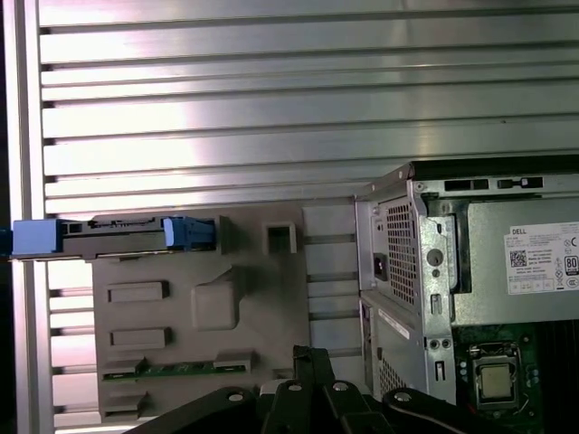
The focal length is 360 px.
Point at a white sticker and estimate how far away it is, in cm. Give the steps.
Pixel: (541, 252)
Opposite edges: (541, 224), (545, 291)
Size in the image = sqrt((545 - 541)^2 + (291 - 224)^2) = 67 px
Actual size: about 4.2 cm
Distance = focal length * actual size / size in the image = 360 * 4.2 / 67 = 22.6 cm
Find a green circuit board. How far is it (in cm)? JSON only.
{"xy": [526, 418], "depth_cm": 35.6}
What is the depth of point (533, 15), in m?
0.39
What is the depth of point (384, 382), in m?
0.29
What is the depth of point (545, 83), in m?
0.39
